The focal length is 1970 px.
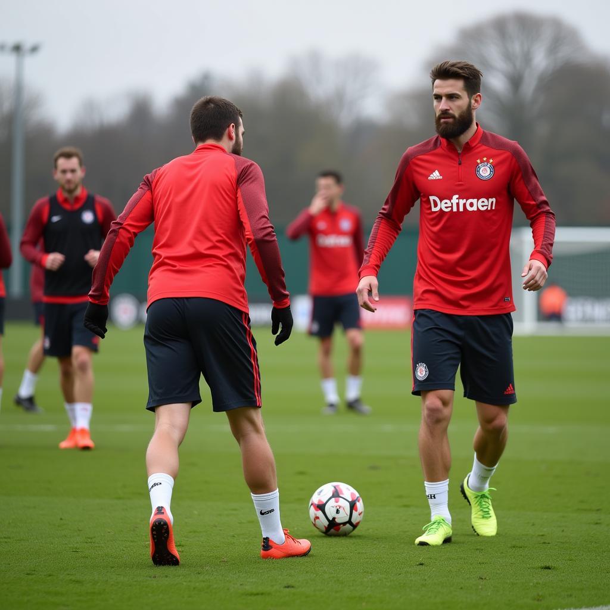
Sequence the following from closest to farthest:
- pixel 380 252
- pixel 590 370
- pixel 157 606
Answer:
pixel 157 606 → pixel 380 252 → pixel 590 370

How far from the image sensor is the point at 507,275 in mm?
11031

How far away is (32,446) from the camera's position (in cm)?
1814

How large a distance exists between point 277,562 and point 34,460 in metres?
7.30

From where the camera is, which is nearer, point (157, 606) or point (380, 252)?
point (157, 606)

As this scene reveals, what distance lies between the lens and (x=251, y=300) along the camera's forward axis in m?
63.2

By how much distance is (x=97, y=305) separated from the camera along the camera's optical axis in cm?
980

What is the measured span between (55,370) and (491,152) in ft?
89.1

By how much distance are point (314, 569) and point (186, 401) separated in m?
1.01

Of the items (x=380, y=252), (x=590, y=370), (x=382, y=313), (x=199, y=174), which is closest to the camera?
(x=199, y=174)

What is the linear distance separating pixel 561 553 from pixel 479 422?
1.45 metres

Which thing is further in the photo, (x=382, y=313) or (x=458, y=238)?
(x=382, y=313)

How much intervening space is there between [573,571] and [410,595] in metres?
1.26

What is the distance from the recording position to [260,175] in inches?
377

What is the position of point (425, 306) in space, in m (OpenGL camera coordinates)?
(0.67, -0.01, -10.91)

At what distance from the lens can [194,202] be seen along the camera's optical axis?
9445 mm

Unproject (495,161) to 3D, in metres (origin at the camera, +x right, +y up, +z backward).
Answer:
(1.06, 0.79, -10.91)

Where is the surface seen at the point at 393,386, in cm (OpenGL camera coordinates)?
(144, -133, -3206)

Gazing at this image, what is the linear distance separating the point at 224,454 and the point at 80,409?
4.44ft

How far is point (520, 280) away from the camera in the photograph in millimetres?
67062

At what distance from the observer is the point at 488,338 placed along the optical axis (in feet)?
35.5

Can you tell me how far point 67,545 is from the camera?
1016 cm

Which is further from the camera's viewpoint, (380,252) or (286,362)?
(286,362)
